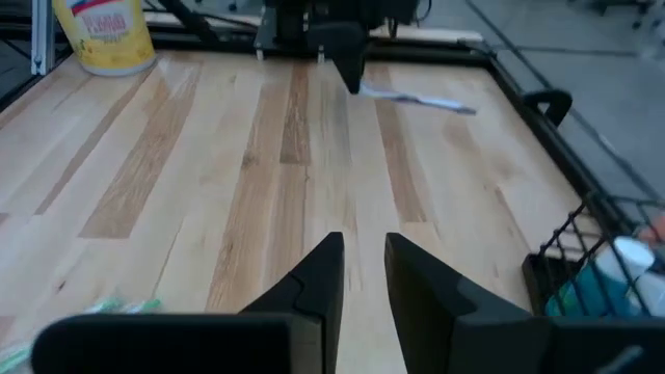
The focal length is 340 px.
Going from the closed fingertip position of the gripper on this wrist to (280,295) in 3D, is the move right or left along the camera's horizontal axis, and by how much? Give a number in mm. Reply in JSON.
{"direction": "left", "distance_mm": 21}

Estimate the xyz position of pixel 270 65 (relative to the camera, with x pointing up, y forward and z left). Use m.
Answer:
(0.208, 0.574, 0.106)

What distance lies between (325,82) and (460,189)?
282mm

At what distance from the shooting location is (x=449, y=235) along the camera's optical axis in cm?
34.7

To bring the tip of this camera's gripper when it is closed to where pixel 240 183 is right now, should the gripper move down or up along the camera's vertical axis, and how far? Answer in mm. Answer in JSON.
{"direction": "up", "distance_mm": 23}

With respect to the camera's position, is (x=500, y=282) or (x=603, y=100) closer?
(x=500, y=282)

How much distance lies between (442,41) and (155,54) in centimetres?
52.1

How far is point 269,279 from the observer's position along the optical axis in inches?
11.67

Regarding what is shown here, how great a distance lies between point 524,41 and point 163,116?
3.492m

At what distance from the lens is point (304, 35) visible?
0.594m

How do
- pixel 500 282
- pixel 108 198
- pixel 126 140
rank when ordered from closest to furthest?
pixel 500 282 < pixel 108 198 < pixel 126 140

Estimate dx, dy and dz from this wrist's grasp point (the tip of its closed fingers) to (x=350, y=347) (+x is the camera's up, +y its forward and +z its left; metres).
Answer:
(-0.106, 0.152, -0.003)

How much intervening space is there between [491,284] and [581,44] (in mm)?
3789

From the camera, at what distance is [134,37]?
49.6 cm

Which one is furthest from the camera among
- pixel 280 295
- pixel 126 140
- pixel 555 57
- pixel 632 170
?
pixel 555 57

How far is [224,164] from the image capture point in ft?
1.297

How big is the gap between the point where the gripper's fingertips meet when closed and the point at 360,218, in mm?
245

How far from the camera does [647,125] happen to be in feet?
7.155

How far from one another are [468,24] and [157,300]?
3685 millimetres

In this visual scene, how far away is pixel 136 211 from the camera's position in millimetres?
338

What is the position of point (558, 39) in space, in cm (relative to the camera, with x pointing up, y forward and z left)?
(138.3, 312.9, -211.3)

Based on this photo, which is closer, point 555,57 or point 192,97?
point 192,97

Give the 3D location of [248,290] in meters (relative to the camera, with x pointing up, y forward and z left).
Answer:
(-0.088, 0.288, 0.072)

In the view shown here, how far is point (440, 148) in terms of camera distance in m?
0.450

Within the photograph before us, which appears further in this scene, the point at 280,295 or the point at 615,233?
the point at 615,233

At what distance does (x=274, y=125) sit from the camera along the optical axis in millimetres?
457

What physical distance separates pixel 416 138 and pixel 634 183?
1.957 meters
